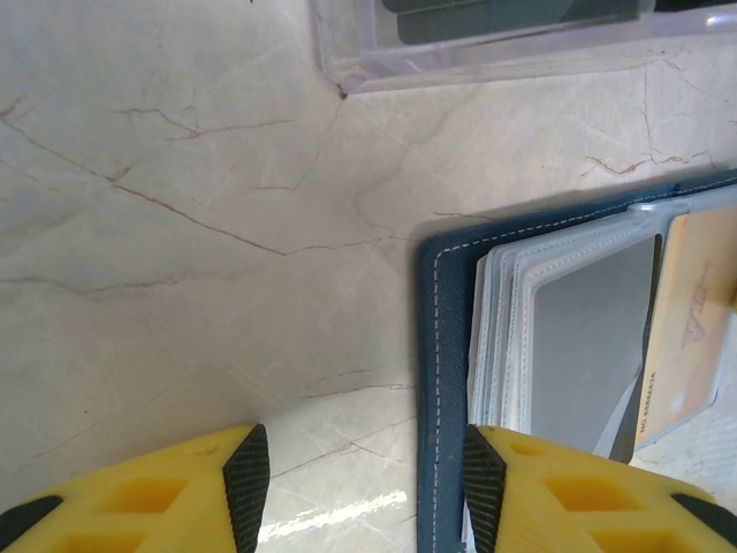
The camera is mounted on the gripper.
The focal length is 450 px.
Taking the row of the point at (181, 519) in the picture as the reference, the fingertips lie above it.
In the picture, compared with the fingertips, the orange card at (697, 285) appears higher.
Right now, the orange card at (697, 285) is 136 mm from the gripper tips.
